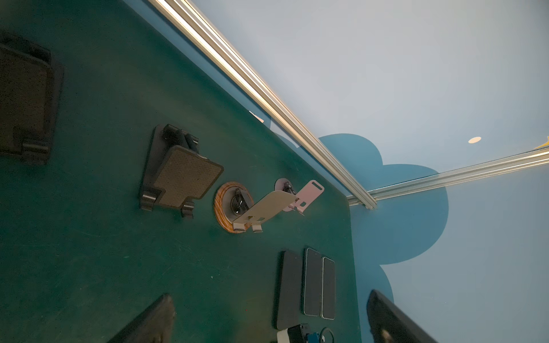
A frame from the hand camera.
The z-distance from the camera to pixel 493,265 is 54.4 cm.
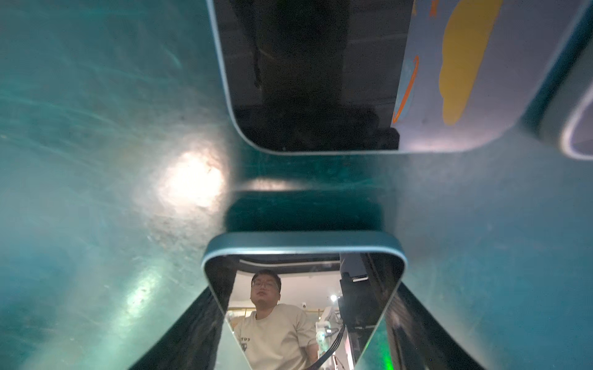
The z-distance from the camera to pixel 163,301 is 11.2 cm.
